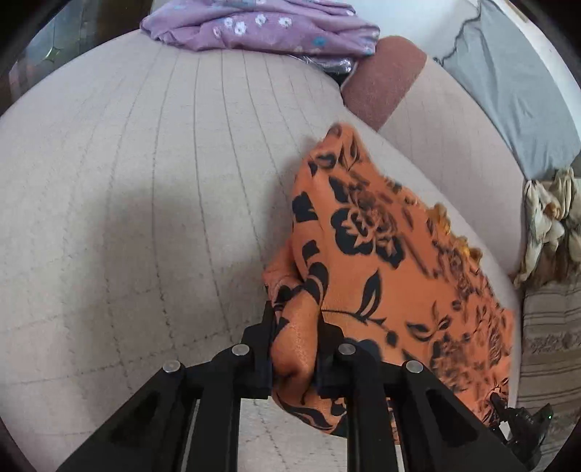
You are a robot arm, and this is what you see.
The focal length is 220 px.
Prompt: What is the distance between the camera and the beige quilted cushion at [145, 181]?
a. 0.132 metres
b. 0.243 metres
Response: a

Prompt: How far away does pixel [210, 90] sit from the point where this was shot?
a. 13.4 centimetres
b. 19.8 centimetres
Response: b

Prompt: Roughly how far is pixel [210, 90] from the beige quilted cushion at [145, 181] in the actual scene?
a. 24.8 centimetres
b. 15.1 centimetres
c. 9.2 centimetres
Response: b

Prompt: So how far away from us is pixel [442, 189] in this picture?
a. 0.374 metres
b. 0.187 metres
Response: a

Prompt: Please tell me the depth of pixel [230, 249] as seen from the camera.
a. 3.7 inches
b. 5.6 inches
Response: b

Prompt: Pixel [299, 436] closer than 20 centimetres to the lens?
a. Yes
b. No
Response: a

